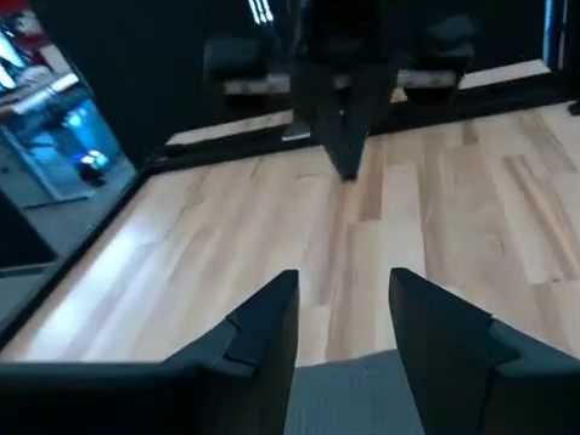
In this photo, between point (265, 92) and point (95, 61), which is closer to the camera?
point (265, 92)

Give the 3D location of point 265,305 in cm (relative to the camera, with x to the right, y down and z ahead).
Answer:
(-0.5, 1.8, 8.0)

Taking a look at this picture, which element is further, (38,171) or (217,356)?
(38,171)

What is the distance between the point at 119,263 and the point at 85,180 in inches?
138.68

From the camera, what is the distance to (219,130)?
2.819 feet

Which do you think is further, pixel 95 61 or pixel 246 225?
pixel 95 61

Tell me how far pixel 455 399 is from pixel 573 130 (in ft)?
1.834

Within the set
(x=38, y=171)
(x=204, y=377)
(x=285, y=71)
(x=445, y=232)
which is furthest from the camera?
(x=38, y=171)

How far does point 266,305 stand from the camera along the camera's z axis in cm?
8.0

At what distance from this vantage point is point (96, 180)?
367.7 cm

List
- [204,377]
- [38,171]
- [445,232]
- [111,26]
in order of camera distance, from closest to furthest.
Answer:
[204,377]
[445,232]
[111,26]
[38,171]

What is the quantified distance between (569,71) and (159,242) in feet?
2.037

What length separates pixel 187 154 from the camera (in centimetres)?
78.5

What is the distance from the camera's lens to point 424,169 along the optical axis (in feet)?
1.709

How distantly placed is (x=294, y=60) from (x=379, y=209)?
0.258 meters

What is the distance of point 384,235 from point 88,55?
1.545 meters

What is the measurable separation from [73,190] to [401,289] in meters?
4.044

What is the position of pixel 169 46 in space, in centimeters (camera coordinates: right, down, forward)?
(-43.1, -61.5, 144.5)

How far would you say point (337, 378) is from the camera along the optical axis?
27.6cm

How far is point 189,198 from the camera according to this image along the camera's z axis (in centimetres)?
66.7

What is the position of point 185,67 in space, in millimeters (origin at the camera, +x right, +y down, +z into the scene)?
(-384, -555, 1482)

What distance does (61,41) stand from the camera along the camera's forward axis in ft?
5.034

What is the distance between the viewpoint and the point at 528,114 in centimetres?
54.9
